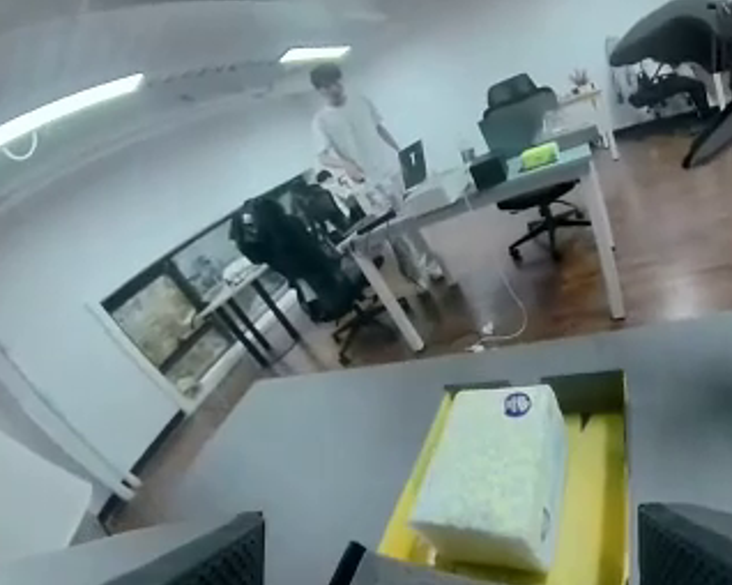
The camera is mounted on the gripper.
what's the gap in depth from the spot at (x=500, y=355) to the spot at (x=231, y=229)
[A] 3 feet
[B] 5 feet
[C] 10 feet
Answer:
[B]
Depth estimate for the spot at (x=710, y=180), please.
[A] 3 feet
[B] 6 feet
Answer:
[B]
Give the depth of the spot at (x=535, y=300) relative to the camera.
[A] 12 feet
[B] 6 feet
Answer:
[B]
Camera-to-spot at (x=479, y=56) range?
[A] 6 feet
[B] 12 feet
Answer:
[B]
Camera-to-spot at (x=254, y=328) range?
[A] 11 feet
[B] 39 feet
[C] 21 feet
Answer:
[A]
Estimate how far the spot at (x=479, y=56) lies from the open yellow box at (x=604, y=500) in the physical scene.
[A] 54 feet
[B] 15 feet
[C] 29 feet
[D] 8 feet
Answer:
[B]
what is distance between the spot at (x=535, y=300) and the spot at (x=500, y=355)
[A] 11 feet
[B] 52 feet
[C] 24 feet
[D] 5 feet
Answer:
[D]
